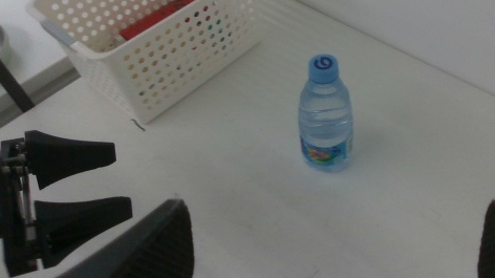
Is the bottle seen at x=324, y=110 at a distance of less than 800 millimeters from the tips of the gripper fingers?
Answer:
Yes.
